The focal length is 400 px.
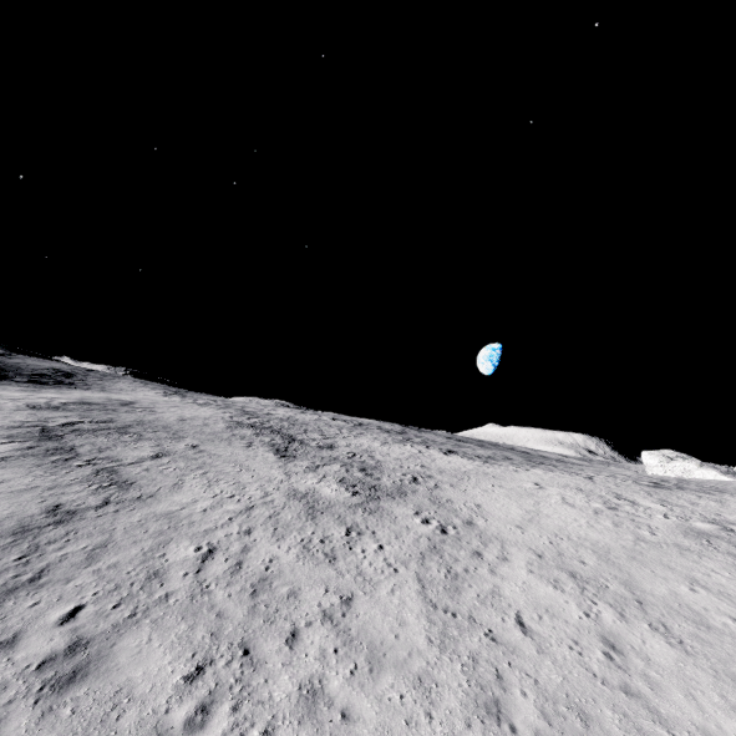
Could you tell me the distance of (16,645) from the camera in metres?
8.45

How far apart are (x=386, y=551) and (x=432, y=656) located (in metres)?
5.17

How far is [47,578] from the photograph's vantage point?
35.4 ft

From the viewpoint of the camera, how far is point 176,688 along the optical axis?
25.6 ft

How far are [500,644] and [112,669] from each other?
8.41m

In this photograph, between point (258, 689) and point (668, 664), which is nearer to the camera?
point (258, 689)

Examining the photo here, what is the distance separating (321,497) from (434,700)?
1227 cm

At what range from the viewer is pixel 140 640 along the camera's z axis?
8.92 meters

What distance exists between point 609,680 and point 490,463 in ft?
92.8

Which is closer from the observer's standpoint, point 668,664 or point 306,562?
point 668,664

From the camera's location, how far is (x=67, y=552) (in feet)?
39.8

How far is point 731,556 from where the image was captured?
14.8 m

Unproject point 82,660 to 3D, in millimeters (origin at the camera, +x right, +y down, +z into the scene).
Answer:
(-5761, 5948, 8231)

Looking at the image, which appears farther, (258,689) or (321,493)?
(321,493)

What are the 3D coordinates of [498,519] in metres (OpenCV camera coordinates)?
(6.00, 7.02, 18.20)

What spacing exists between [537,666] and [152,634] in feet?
28.4

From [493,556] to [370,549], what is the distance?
4.45m

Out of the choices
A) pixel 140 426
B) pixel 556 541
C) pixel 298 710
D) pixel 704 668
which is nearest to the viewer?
pixel 298 710

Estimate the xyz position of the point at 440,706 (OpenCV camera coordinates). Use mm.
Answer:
(1400, 6558, 7729)

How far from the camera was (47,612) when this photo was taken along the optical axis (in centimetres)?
953

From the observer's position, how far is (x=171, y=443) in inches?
1077

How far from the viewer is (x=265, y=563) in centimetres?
1267

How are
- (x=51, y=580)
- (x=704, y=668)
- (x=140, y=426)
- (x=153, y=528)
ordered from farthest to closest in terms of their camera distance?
(x=140, y=426), (x=153, y=528), (x=51, y=580), (x=704, y=668)
